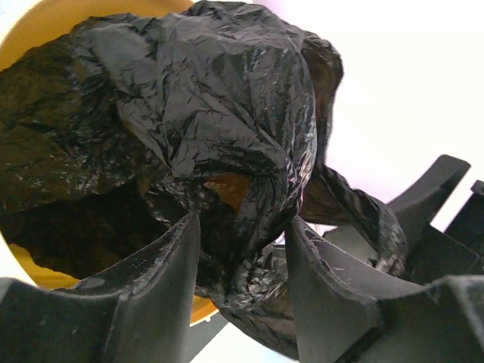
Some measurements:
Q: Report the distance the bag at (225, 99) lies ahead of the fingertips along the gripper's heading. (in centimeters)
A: Counting only the direction the gripper points, the bag at (225, 99) is ahead of the jaw tips by 2.2 cm.
